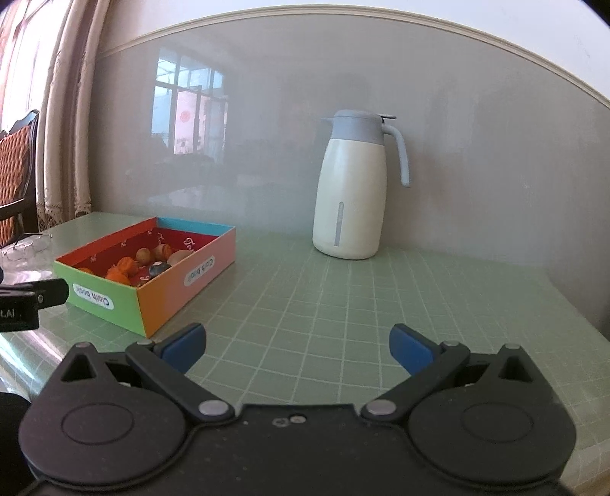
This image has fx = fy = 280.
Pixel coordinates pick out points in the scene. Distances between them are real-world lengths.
Distance from the spot at pixel <183, 202> to the spot at pixel <414, 153>?

My estimate is 21.8 inches.

Under 13 inches from the camera, the spot at pixel <414, 153>? Reply YES or NO.

NO

Who's closer to the camera, the spot at pixel <78, 126> or the spot at pixel <403, 340>?

The spot at pixel <403, 340> is closer to the camera.

Tell me how far into the scene the spot at pixel <183, 202> sits, measured from the camera.

Roughly 26.4 inches.

How far back from the lens is the spot at pixel <87, 144>?

The spot at pixel <87, 144> sits about 25.1 inches away.

Can you tell how far the spot at pixel <323, 233> is from the camera?

Looks like 19.7 inches.

Depth to the spot at pixel <328, 176>, please.

Depth: 18.6 inches.

Find the distance between the spot at pixel <87, 144> and the spot at pixel <78, 126>.

About 2.7 inches apart.

